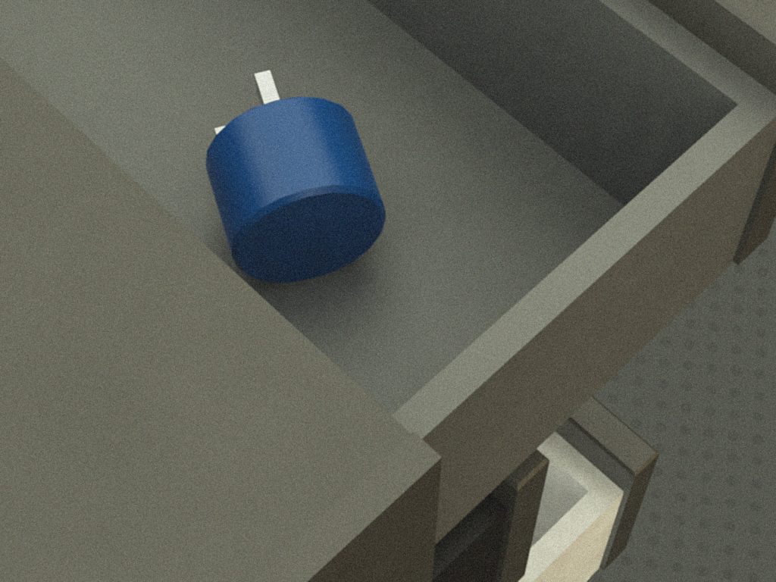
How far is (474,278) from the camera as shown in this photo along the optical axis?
0.431m

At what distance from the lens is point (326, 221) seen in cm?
40.8

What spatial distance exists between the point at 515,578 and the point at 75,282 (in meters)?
0.210

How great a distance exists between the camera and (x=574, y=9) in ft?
1.314

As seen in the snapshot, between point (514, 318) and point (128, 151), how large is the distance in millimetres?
148

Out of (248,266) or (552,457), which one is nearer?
(248,266)

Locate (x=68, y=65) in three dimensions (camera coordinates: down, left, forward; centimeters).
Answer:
(-6.3, 8.9, 46.5)

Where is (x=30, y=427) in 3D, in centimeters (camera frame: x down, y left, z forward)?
(2.5, 6.6, 30.8)

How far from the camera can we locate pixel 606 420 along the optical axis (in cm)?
53.1

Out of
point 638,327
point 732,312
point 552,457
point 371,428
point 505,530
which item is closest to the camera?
point 371,428

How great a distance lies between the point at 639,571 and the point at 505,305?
16.26 inches

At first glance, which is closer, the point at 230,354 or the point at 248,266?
the point at 230,354

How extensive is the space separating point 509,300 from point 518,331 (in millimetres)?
82

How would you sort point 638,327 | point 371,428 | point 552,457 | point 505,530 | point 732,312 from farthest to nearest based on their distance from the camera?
point 732,312 > point 552,457 > point 505,530 > point 638,327 > point 371,428

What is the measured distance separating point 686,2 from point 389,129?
0.339 ft

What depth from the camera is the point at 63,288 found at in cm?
32.2

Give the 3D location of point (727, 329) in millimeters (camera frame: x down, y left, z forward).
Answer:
(20, -179, 874)

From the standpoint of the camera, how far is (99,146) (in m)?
0.451

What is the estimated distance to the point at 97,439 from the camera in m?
0.306

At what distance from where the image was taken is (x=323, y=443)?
12.05 inches

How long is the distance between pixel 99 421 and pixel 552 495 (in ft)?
0.919

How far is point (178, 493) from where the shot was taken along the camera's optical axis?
30.1 centimetres

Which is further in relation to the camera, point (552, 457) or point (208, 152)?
point (552, 457)
